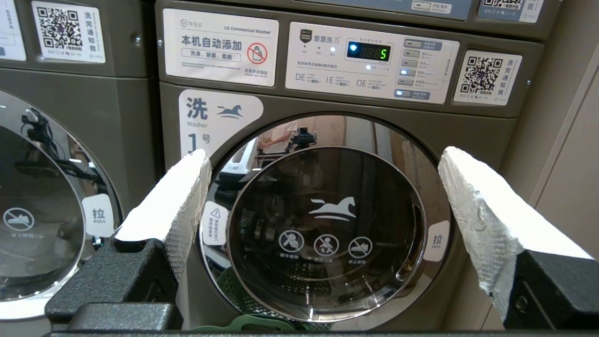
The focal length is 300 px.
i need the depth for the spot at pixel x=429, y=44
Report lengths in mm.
Approx. 496 millimeters
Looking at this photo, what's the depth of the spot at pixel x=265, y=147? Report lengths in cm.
Approx. 56.3 centimeters
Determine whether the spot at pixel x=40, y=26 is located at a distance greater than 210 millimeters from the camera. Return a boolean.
True
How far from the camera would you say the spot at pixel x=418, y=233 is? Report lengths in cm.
Approx. 64.9 centimeters
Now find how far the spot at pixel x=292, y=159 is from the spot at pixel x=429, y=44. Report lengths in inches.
Approx. 11.9 inches
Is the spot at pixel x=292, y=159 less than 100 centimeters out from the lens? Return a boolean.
True
